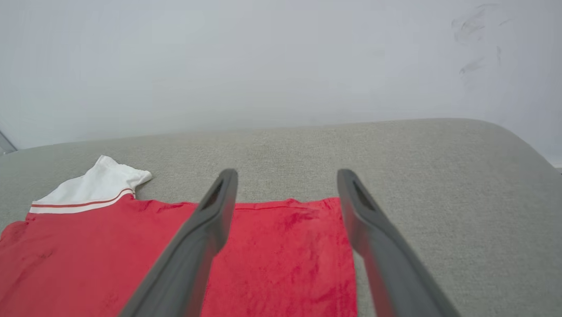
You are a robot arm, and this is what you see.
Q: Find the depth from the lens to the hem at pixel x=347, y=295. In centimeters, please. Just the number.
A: 21.4
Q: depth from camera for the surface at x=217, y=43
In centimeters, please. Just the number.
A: 57.6
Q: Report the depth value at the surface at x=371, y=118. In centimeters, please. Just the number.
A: 64.4
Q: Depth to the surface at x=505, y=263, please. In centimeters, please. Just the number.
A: 22.3
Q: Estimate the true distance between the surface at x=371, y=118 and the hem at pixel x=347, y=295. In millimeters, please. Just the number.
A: 511
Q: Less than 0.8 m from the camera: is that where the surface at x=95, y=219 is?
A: Yes
